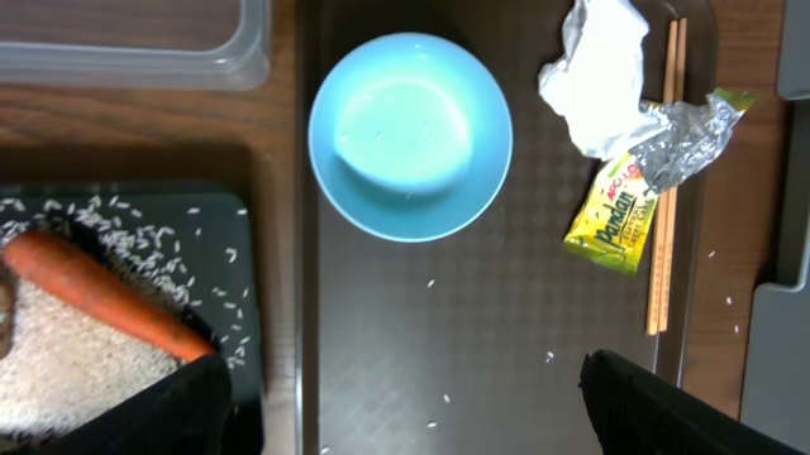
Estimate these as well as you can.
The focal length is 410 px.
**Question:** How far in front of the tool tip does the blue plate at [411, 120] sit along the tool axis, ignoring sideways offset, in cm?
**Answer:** Approximately 21.2 centimeters.

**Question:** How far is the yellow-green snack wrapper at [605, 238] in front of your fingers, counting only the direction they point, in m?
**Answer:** Approximately 0.202 meters.

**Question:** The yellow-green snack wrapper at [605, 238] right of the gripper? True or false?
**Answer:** True.

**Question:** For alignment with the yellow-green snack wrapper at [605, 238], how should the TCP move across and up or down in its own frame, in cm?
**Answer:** 14.8 centimeters to the right, then 7.0 centimeters down.

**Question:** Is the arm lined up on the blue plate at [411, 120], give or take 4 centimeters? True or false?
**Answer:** True.

